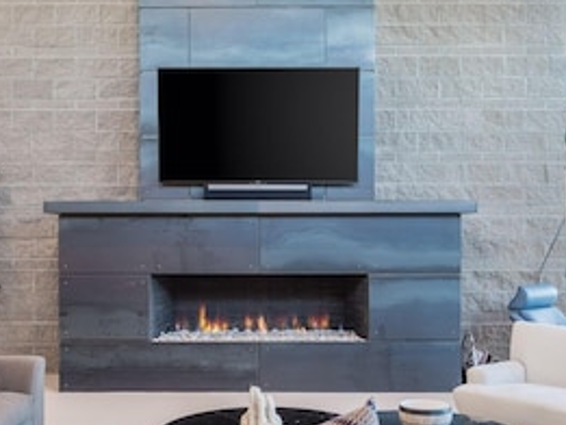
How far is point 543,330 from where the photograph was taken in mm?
4002

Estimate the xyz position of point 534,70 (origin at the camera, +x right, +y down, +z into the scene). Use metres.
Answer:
(1.93, -1.09, 5.59)

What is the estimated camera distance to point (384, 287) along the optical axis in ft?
16.3

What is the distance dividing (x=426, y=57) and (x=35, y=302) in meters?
3.57

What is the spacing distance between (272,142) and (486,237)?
186cm

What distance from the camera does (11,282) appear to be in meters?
5.39

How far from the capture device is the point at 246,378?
4.96 meters

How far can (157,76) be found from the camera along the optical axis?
16.9 ft

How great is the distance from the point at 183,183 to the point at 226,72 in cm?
86

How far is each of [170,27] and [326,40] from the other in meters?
1.15

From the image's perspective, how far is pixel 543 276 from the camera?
5.59m

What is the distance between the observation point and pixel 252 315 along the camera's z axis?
211 inches

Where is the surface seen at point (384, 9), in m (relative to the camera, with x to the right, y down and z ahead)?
(0.78, -1.56, 5.53)

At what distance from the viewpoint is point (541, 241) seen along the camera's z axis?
560 centimetres

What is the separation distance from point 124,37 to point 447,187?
275cm

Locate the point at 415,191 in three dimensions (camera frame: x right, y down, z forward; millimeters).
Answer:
(1014, -156, 5540)

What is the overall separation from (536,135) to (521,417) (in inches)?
111

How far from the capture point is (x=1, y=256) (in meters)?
5.39
